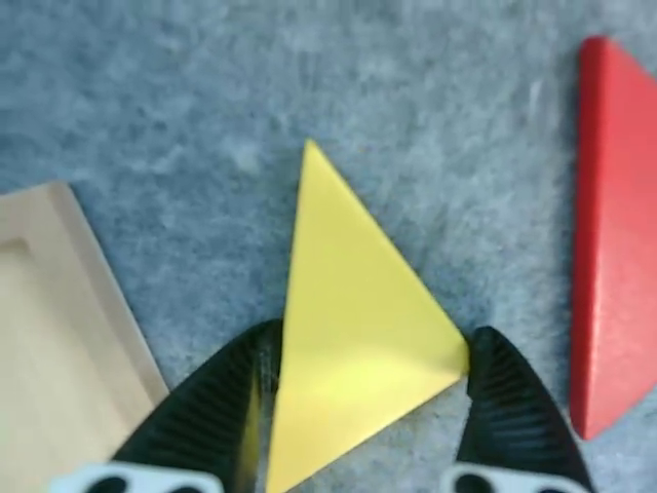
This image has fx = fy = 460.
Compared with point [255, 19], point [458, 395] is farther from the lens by 0.031 m.
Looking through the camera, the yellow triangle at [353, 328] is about 0.109 m away.
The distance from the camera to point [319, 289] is 0.106 m.
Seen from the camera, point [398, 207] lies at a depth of 0.108 m.
